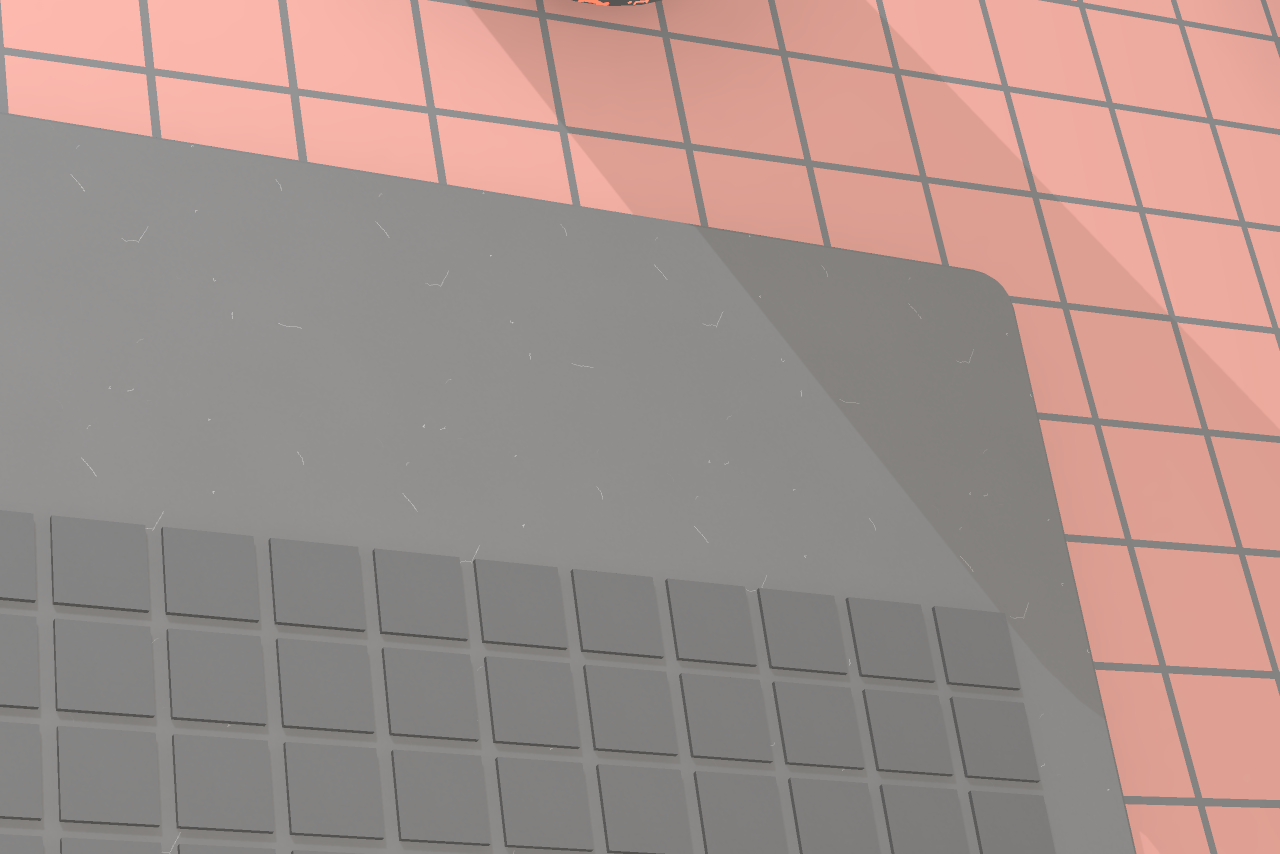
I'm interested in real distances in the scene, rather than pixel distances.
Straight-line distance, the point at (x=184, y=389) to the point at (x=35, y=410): 0.028 meters.
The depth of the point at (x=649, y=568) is 0.531 meters.
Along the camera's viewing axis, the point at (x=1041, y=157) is 0.652 meters out.
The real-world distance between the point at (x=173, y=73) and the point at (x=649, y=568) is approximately 0.132 meters.
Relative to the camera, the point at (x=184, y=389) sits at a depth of 0.506 meters.
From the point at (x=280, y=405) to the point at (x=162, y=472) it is 0.028 meters.
